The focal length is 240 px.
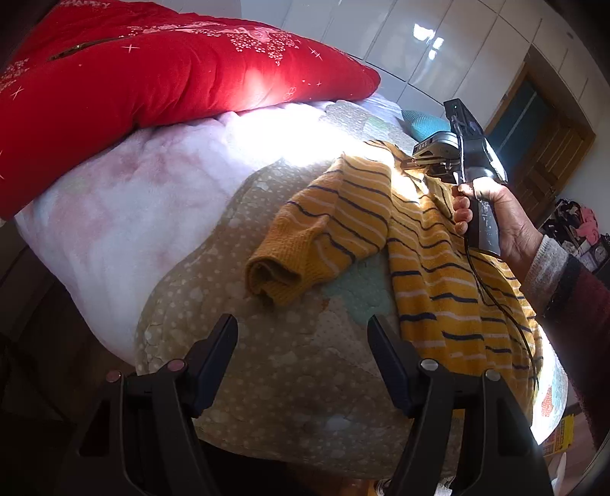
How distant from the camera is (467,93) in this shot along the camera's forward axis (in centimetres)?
135.8

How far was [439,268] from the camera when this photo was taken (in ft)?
0.724

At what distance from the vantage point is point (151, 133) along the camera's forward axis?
23.4cm

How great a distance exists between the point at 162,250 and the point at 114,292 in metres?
0.048

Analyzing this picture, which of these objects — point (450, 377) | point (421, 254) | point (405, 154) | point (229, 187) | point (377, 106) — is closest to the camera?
point (450, 377)

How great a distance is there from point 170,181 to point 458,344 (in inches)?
11.86

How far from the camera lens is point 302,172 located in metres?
0.264

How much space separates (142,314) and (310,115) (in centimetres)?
44.3

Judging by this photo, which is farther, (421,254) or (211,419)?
(421,254)

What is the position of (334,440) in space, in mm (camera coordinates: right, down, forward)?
(22, 134, 128)

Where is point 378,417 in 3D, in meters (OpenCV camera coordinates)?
(0.054, 0.118, 0.133)

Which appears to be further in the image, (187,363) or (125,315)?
(125,315)

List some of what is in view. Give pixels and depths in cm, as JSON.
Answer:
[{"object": "red pillow", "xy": [160, 80], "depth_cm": 16.4}, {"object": "yellow striped sweater", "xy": [439, 275], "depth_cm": 21.3}, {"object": "pale pink blanket", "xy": [126, 214], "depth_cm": 14.5}, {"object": "dotted beige quilt", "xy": [275, 382], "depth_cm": 12.7}]

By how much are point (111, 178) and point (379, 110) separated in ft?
3.633

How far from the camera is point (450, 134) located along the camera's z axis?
0.219 meters

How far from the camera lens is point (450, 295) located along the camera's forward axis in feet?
0.629

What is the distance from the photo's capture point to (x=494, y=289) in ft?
0.850

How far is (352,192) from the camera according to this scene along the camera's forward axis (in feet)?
0.789
